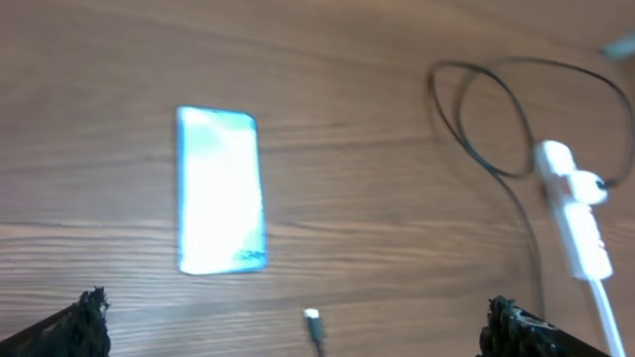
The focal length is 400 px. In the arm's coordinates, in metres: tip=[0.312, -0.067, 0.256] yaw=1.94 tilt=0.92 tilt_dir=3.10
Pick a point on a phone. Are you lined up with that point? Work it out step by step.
Phone: at (220, 201)
Spot straight below the gripper: (142, 327)
Error right in the image ≈ 0.053 m
Error up in the image ≈ 0.111 m
Image right, in the arm's axes = (cos(yaw), sin(yaw)) = (cos(1.94), sin(1.94)) = (-0.361, 0.933)
Image up, in the arm's axes = (-sin(yaw), cos(yaw)) = (-0.933, -0.361)
Move = error right × image right + error up × image up = 0.053 × (-0.361, 0.933) + 0.111 × (-0.933, -0.361) = (-0.123, 0.009) m
Goal = tip + move = (0.312, -0.067) + (-0.123, 0.009) = (0.189, -0.058) m
Length of the move = √((-0.123)² + 0.009²) = 0.123 m
Lined up (within 0.02 m)? 0.123 ≥ 0.02, so no
